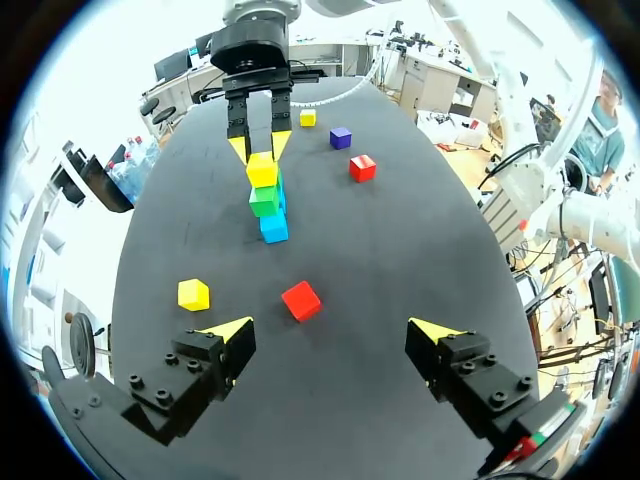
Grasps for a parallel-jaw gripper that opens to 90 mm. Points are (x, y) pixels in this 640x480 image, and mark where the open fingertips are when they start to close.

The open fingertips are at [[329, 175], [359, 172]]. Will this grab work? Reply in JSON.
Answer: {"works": false, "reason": "finger_hits_object"}

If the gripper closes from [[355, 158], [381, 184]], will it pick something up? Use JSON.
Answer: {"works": true}

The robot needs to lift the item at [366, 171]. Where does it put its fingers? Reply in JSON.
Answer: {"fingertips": [[335, 165], [387, 172]]}

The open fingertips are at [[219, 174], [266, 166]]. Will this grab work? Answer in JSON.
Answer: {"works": false, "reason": "finger_hits_object"}

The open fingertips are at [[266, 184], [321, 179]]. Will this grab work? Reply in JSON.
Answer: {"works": false, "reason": "finger_hits_object"}

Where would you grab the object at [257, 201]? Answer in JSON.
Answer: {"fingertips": [[244, 194], [288, 185]]}

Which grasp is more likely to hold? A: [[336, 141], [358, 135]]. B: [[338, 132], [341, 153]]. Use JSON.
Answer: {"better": "B", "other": "finger_hits_object"}

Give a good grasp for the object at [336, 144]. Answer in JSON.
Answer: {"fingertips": [[327, 146], [356, 142]]}

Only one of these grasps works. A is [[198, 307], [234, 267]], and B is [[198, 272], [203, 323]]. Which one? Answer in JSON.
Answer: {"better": "B", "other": "finger_hits_object"}

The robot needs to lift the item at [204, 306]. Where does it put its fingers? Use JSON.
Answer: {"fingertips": [[178, 311], [214, 277]]}

